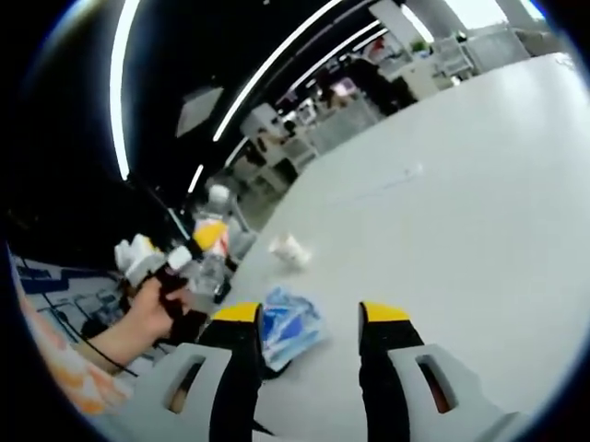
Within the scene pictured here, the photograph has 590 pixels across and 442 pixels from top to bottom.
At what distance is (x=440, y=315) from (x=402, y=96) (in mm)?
3003

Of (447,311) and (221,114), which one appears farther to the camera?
(221,114)

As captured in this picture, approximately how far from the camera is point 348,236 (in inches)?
16.62

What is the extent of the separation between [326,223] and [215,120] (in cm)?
422.0

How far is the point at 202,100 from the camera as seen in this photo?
2.54 m

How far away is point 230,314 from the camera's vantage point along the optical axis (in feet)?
0.26

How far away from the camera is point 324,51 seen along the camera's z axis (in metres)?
3.79

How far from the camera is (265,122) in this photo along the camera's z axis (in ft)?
12.82

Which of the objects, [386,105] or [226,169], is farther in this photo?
[226,169]

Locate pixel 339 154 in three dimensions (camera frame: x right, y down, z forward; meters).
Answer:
(0.172, -0.310, 0.942)

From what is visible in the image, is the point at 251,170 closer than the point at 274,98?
No

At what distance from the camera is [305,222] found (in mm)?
641

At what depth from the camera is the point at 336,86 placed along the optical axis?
2.77 m

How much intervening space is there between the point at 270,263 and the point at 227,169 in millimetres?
4501

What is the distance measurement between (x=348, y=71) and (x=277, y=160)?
2.07m

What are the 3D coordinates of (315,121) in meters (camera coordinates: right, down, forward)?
(0.196, -1.839, 3.480)

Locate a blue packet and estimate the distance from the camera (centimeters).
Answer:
[290,331], 28.3 centimeters

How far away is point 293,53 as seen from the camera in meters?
3.77
